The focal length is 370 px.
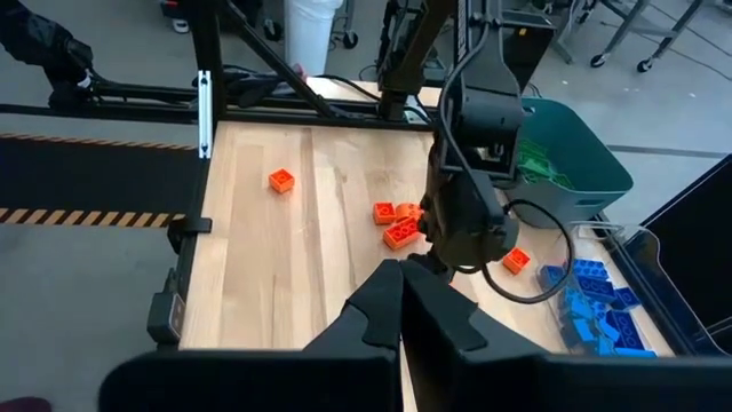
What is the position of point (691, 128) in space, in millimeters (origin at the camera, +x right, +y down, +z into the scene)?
(2518, -619, 2859)

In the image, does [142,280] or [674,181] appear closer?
[142,280]

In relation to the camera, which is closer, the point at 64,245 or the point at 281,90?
the point at 281,90

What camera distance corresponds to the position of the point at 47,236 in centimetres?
139.5

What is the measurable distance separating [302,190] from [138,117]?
0.34 m

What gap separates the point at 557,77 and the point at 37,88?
3.49 metres

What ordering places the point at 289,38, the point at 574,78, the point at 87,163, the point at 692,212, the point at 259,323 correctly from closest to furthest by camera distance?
the point at 259,323 → the point at 692,212 → the point at 87,163 → the point at 289,38 → the point at 574,78

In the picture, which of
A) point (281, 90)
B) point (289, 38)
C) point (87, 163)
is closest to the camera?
point (281, 90)

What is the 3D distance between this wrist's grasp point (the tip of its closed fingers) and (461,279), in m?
0.51

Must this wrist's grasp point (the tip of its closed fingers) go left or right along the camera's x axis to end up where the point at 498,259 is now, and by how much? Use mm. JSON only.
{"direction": "right", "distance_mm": 113}

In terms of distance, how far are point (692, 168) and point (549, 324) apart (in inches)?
108.88

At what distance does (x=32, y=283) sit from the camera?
1.28 m

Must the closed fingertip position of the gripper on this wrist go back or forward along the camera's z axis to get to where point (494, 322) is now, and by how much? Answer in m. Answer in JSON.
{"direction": "back", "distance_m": 0.042}

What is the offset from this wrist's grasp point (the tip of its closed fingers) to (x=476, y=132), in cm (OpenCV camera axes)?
(9.0, -8.9, 23.3)

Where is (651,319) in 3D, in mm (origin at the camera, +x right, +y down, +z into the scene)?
(462, 182, 599)

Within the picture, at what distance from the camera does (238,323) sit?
0.48 m

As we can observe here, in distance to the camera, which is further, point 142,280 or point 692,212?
point 692,212

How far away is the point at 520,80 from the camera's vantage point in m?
2.58

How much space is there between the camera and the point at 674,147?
263.2cm

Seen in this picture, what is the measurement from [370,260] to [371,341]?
1.714 feet

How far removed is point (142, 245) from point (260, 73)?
1026 mm

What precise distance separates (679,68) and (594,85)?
1427mm

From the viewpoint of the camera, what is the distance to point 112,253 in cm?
140.0

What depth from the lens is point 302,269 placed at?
54.7 cm

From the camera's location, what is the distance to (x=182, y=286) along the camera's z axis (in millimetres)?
498

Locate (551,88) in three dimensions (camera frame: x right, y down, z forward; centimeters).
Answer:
(144.3, -93.7, 289.1)

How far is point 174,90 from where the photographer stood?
721 millimetres
